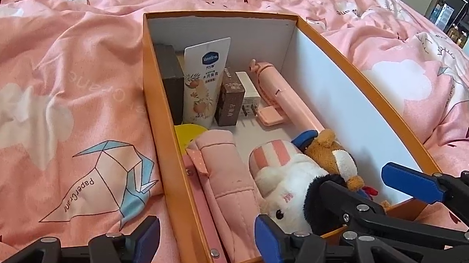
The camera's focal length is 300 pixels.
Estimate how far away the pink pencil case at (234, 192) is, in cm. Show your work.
True span: about 3.7 cm
Endpoints: (207, 203), (255, 185)
Span in the image = sqrt((255 - 207)^2 + (203 - 185)^2) = 51 px
Depth = focal length * true span / span in the image = 300 * 3.7 / 51 = 21.8 cm
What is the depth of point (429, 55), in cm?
52.9
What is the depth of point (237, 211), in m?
0.207
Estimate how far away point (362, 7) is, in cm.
80.2
